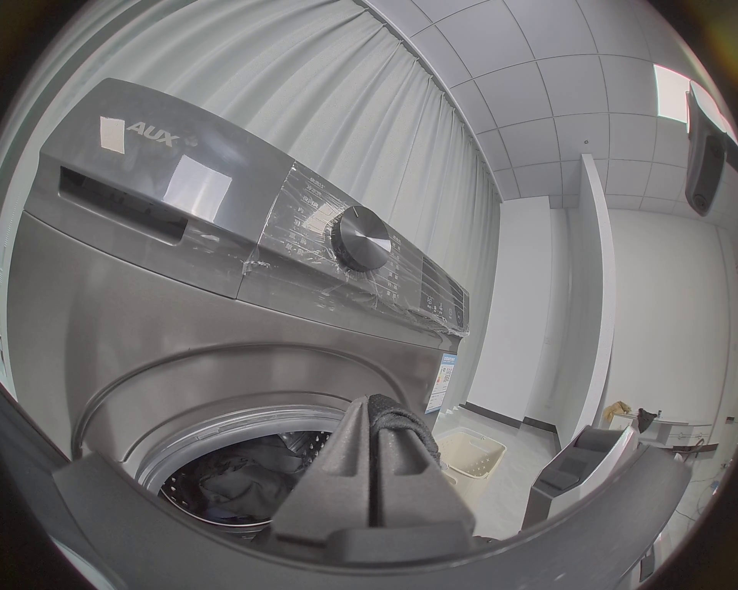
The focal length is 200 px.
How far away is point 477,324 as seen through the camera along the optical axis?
80.70 inches

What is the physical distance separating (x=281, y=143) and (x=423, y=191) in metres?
0.885

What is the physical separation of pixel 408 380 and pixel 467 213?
1827 millimetres

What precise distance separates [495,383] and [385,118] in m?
2.711

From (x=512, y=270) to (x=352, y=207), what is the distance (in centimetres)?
275.4

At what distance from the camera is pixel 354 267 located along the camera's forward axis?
16.7 centimetres

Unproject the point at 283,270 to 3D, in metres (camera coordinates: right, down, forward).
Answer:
(-0.061, -0.017, 0.138)

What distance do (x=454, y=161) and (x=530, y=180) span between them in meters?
1.457

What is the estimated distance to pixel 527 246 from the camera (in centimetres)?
212.1

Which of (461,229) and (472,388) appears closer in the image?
(461,229)

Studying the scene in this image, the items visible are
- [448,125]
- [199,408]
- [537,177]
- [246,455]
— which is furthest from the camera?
[537,177]

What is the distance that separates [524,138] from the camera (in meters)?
1.419

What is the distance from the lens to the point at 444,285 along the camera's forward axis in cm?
29.8

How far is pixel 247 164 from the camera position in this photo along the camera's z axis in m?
0.114

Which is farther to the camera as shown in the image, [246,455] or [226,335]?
[246,455]

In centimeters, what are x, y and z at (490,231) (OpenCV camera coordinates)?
(147.9, -76.4, 213.7)

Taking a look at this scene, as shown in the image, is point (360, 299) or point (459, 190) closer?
point (360, 299)

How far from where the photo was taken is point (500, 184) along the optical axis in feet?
7.376

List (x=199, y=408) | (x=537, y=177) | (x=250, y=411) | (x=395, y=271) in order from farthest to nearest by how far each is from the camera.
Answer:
(x=537, y=177) → (x=395, y=271) → (x=250, y=411) → (x=199, y=408)

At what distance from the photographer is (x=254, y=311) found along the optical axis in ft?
0.424

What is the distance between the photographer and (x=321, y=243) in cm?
15.3

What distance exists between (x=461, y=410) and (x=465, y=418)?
221mm

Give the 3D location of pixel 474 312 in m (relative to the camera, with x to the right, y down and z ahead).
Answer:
(1.126, 0.201, 1.958)
